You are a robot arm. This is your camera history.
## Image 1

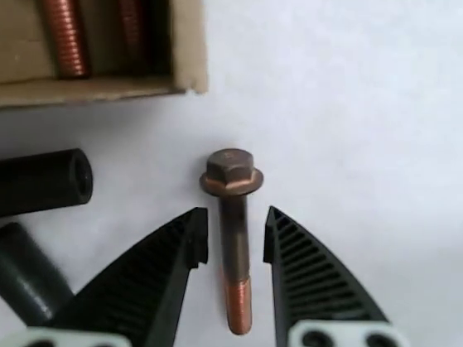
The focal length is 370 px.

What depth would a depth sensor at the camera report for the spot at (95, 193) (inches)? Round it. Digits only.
5
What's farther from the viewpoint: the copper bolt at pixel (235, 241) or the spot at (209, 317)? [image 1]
spot at (209, 317)
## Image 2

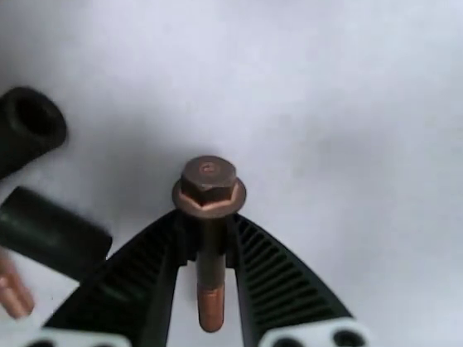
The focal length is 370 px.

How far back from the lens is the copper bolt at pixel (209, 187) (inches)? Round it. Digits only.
4
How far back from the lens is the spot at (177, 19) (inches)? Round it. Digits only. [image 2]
4
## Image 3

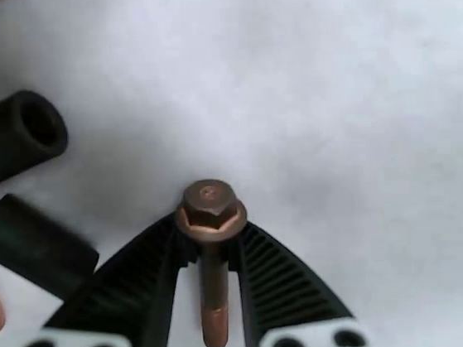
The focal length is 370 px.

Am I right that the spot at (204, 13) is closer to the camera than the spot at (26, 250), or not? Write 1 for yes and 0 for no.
1
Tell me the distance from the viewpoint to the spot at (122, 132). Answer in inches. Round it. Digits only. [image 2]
5
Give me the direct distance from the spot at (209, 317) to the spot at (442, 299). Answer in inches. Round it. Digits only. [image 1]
4
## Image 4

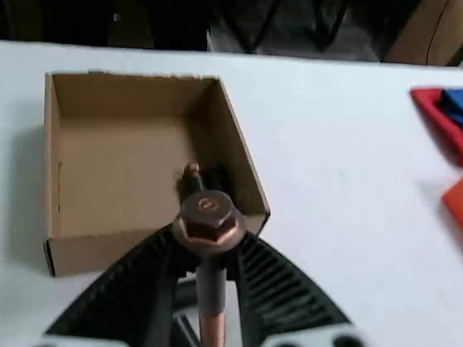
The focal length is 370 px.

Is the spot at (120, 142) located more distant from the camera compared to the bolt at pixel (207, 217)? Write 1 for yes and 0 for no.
1
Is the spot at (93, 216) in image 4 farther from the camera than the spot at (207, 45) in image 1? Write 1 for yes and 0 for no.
1
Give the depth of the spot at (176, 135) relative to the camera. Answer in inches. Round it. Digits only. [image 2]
5
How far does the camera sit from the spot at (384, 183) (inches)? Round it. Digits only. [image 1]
6
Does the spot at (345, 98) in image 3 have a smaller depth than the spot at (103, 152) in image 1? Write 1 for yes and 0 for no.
1
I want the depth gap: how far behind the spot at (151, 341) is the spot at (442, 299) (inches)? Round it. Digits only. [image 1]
3
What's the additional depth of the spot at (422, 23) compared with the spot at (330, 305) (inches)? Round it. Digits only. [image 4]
71
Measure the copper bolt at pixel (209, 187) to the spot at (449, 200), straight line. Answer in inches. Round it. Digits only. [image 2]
3
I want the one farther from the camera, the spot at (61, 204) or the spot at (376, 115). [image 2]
spot at (61, 204)
